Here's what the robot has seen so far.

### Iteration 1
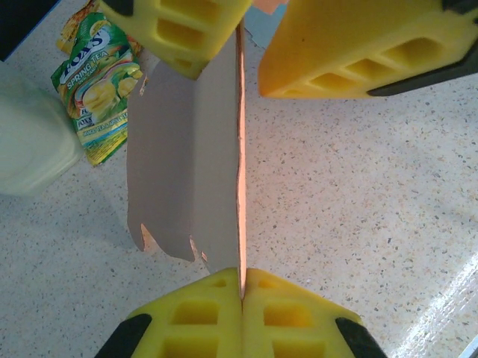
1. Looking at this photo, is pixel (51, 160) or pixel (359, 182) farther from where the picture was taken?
Pixel (51, 160)
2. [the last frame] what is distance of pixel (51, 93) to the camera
16.9 inches
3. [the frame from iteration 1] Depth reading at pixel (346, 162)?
12.0 inches

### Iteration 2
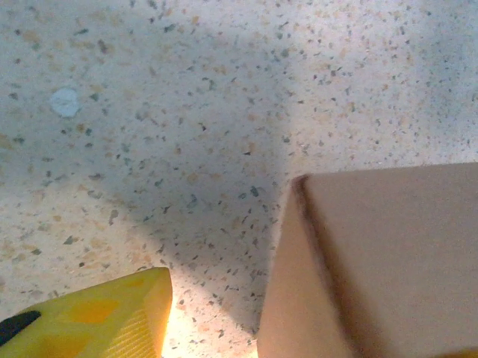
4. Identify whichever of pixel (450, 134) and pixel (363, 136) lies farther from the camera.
Pixel (450, 134)
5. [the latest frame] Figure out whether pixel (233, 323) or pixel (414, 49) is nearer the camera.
Pixel (233, 323)

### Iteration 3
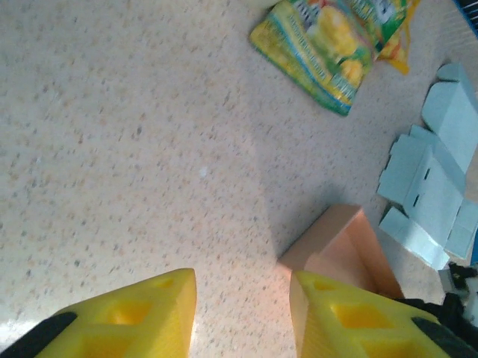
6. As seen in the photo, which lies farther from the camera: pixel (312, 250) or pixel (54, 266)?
Pixel (312, 250)
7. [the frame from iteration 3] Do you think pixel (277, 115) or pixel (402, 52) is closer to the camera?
Pixel (277, 115)

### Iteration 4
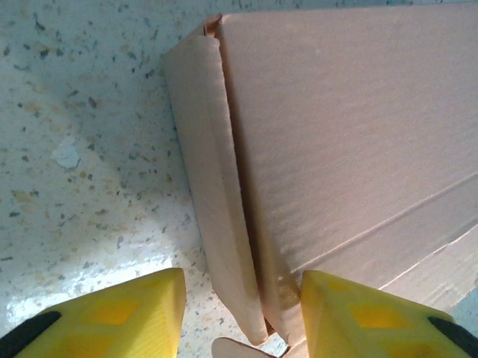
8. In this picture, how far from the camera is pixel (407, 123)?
4.5 inches
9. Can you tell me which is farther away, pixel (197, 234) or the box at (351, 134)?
Pixel (197, 234)
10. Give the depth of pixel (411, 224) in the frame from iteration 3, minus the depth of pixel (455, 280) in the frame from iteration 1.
6.9 inches

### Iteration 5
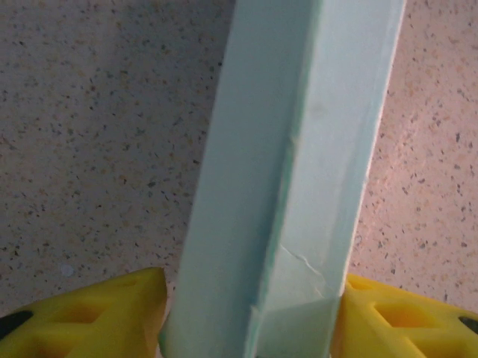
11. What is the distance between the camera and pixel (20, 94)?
6.8 inches
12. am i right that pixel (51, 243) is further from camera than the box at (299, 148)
Yep
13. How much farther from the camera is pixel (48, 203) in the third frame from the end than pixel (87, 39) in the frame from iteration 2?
4.3 inches
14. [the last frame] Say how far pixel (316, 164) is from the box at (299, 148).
0.2 inches
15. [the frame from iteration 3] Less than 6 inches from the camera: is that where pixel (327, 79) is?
Nope
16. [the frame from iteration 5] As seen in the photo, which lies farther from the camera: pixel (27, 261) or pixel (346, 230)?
Pixel (27, 261)
